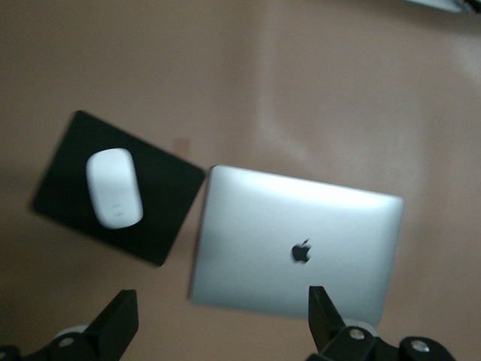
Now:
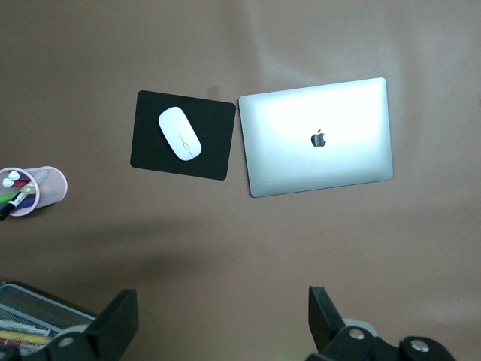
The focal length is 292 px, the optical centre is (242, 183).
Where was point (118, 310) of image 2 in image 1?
on the gripper
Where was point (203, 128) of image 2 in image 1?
[151, 190]
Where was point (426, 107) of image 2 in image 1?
[440, 250]
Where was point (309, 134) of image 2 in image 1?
[291, 242]
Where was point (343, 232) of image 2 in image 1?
out of view
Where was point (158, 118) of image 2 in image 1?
[91, 157]
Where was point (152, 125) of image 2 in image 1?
[79, 164]
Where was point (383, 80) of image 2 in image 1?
[401, 201]
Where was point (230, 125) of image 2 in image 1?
[190, 197]
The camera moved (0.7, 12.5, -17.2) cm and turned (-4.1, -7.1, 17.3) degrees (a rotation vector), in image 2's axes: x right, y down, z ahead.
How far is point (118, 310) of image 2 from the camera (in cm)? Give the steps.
In image 1: it moves with the camera, so can't triangulate
Depth by eye ≈ 12.7 cm
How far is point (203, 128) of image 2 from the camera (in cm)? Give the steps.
In image 1: (151, 190)
Lens distortion: small
Without the rotation = (151, 190) rotated by (4.1, 7.1, -17.3) degrees = (192, 190)
Shift in y = 190 − 128 = 62 px
Pixels from centre = 190 − 183 = 7 px
Depth = (focal length × move down − pixels from centre × move ahead) ÷ shift = (292 × 12.5 − 7 × (-17.2)) ÷ 62 = (3650 − (-120.4)) ÷ 62 = 3770.4 ÷ 62 = 60.8 cm
